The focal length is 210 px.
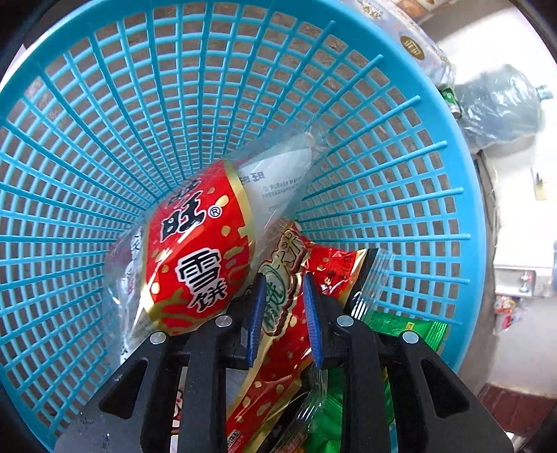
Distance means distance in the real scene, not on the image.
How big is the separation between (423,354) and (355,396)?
0.103ft

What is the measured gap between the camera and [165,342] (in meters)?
0.06

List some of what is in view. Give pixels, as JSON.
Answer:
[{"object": "red-and-clear snack wrapper", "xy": [195, 244]}, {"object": "green wrapper", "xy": [407, 328]}]

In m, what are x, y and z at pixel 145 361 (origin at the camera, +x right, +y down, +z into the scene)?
(-0.047, 0.045, 0.051)

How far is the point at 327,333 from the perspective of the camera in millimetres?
73

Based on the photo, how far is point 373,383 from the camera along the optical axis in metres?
0.04

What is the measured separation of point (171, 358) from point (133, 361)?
0.01 m

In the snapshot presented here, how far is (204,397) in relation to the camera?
0.131 feet

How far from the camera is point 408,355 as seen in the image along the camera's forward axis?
53mm

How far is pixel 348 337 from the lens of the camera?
0.07m

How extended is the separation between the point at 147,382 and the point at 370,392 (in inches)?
2.49

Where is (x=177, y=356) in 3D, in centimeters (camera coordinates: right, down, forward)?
(-3.8, 4.5, 5.9)

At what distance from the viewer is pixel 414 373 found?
4.5cm

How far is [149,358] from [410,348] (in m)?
0.09

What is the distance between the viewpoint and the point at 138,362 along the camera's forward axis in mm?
49
